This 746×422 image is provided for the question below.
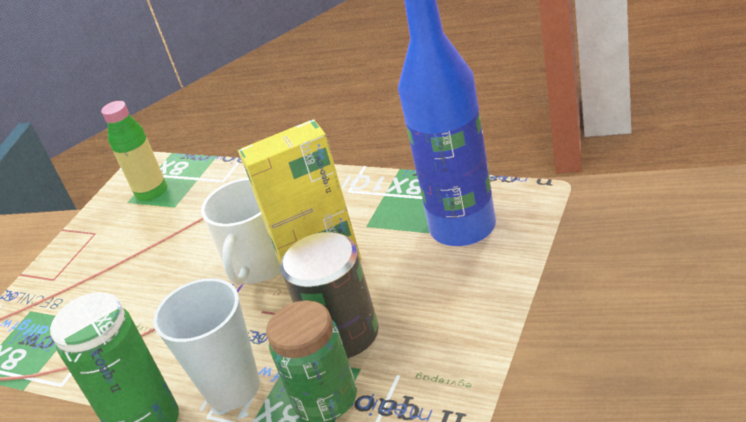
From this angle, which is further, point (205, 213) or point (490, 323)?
point (205, 213)

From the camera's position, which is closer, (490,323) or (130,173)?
(490,323)

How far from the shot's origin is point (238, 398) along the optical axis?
836mm

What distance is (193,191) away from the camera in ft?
3.78

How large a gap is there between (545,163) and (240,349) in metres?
1.91

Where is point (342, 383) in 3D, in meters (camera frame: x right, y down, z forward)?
(-0.027, 0.155, 0.788)

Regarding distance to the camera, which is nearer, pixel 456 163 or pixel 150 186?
pixel 456 163

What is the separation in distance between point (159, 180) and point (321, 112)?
6.415ft

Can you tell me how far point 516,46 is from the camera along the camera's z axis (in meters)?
3.17

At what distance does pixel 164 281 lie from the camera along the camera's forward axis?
101.8 cm

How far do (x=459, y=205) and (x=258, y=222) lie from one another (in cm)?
21.5

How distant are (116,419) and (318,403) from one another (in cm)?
18.3

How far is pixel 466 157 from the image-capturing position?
0.89 m

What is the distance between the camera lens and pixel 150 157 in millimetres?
1134

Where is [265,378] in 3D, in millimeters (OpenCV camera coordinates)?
(-106, 165, 866)

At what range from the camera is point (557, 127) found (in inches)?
96.02

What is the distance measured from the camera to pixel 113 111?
42.79 inches
